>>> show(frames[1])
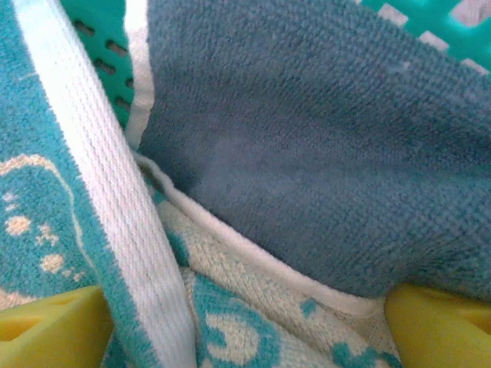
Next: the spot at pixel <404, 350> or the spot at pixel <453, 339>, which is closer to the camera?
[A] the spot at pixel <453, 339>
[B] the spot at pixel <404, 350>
[A] the spot at pixel <453, 339>
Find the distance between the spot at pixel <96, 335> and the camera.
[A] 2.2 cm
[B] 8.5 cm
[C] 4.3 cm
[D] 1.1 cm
[B] 8.5 cm
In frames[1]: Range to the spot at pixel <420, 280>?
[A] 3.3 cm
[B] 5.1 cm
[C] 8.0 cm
[C] 8.0 cm
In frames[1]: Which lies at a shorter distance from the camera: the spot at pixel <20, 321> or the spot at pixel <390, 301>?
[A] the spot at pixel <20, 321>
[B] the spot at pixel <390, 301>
[A] the spot at pixel <20, 321>
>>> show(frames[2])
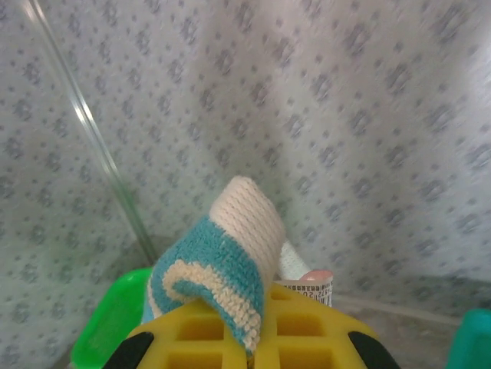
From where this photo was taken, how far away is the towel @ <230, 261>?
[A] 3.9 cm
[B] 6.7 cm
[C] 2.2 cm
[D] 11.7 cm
[B] 6.7 cm
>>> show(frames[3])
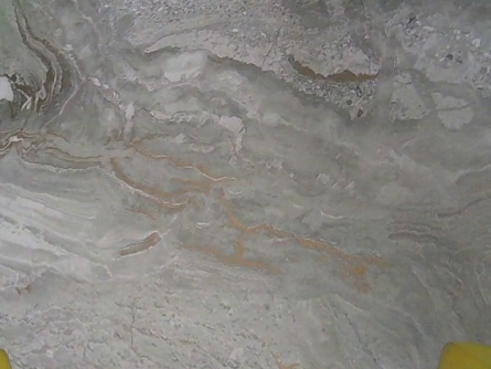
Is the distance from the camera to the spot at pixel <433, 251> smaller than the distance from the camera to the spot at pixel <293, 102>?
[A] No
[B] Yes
[B] Yes
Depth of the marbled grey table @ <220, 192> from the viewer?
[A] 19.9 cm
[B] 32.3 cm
[A] 19.9 cm
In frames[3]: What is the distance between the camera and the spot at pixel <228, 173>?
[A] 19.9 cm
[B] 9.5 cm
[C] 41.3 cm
[A] 19.9 cm
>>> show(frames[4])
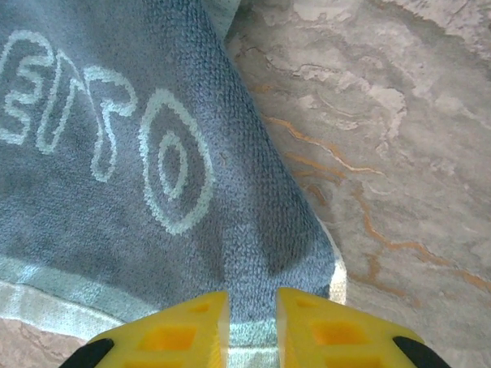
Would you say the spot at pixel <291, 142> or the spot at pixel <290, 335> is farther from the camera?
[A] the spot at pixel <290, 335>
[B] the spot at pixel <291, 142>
[B] the spot at pixel <291, 142>
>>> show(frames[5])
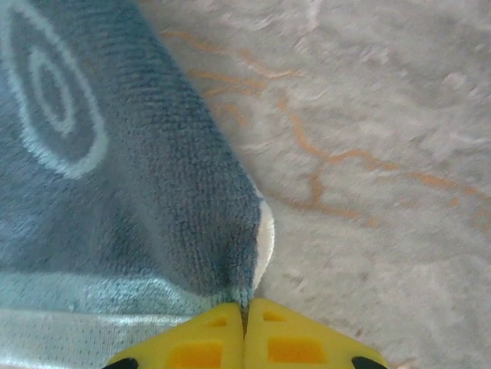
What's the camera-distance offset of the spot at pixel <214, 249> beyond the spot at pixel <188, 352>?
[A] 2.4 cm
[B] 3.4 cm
[A] 2.4 cm
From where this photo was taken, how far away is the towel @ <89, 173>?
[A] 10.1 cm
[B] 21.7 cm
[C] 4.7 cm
[A] 10.1 cm
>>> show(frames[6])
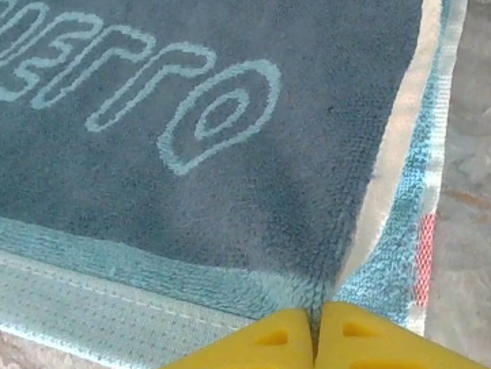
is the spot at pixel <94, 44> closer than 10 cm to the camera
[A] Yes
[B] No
[B] No
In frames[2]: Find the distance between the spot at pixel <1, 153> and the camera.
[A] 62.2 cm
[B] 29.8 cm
[A] 62.2 cm
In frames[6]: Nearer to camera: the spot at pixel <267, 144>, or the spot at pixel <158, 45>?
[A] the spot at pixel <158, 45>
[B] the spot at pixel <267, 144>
[B] the spot at pixel <267, 144>
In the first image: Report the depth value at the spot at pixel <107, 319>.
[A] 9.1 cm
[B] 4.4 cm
[A] 9.1 cm
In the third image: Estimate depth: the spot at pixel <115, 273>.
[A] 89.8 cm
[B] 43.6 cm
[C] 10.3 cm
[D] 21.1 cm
[D] 21.1 cm
